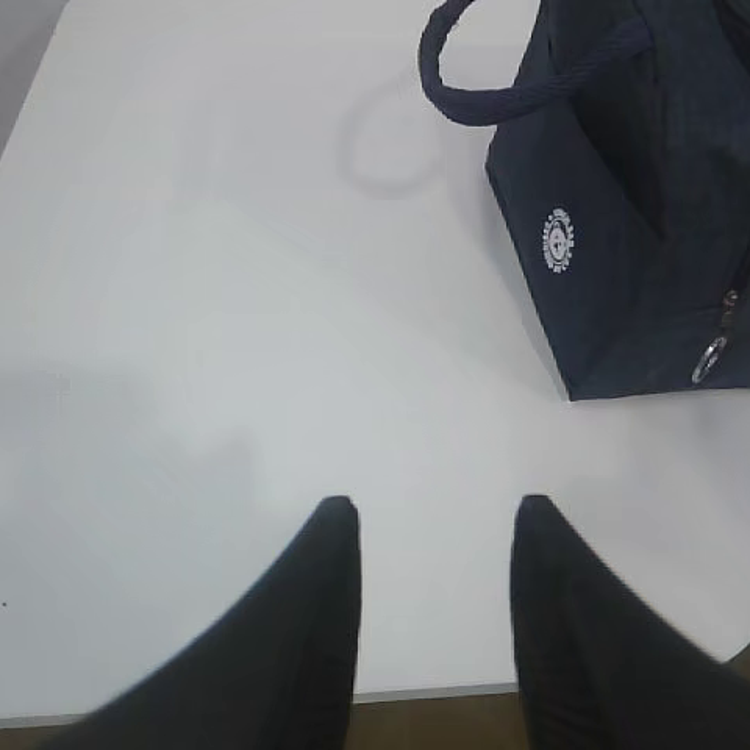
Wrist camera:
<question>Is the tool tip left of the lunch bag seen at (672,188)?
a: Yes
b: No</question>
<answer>a</answer>
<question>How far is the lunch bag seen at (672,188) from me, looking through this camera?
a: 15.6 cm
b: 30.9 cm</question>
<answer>b</answer>
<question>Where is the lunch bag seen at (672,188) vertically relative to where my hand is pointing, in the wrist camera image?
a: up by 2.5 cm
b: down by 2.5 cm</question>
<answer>a</answer>
